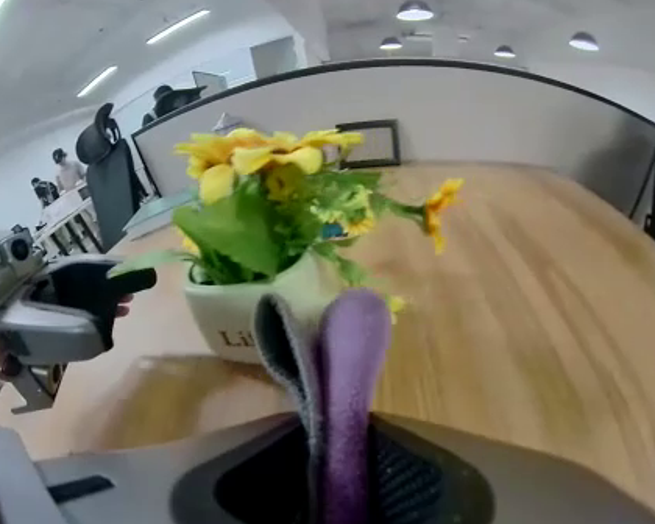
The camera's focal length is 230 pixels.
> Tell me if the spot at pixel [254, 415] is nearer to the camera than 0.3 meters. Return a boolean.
true
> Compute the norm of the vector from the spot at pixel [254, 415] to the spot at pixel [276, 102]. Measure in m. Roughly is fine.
about 0.65 meters
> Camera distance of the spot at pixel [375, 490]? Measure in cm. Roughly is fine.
about 7 centimeters
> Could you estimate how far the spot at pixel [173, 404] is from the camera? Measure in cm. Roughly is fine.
about 15 centimeters
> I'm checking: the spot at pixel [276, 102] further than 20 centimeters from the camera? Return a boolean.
true
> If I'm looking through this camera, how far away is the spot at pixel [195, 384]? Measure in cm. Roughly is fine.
about 17 centimeters
